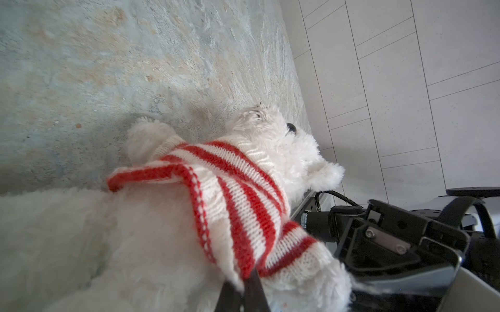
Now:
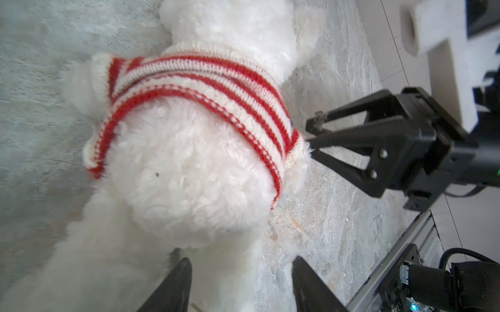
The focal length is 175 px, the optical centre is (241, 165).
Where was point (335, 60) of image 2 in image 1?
[249, 21]
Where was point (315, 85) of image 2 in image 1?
[226, 40]
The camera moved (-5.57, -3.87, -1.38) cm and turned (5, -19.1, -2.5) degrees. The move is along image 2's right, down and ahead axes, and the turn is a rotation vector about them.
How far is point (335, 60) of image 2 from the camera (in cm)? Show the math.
Same point in image 1: (249, 21)
Lens distortion: small, but non-square pixels can throw off triangulation
Estimated depth ≈ 40.5 cm
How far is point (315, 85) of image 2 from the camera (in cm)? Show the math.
Same point in image 1: (226, 40)
Lens distortion: small, but non-square pixels can throw off triangulation
Estimated depth ≈ 33.9 cm
